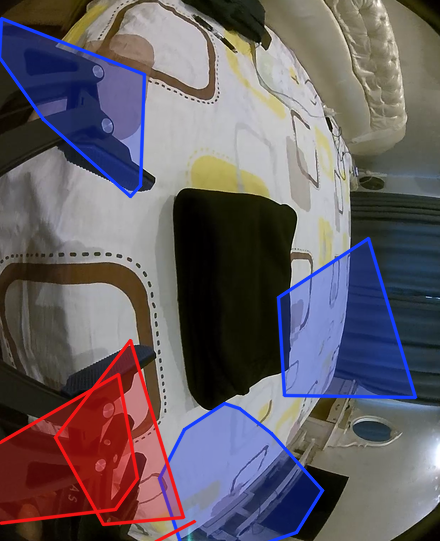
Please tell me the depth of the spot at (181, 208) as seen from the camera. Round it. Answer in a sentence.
The camera is separated from the spot at (181, 208) by 10 inches.
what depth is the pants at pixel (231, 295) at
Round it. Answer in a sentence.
The camera is separated from the pants at pixel (231, 295) by 11 inches.
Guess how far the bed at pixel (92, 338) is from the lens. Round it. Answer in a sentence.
The bed at pixel (92, 338) lies at roughly 7 inches from the camera.
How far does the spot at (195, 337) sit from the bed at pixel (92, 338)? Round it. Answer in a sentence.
The direct distance between the bed at pixel (92, 338) and the spot at (195, 337) works out to 5 inches.
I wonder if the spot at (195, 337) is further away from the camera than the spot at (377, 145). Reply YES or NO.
NO
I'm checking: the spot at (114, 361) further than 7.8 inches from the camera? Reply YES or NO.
NO
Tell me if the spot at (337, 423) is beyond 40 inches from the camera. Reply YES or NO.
YES
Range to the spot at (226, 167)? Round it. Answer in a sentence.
From where the picture was taken, the spot at (226, 167) is about 12 inches away.
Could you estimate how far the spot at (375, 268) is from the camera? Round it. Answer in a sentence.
Along the camera's viewing axis, the spot at (375, 268) is 97 inches out.
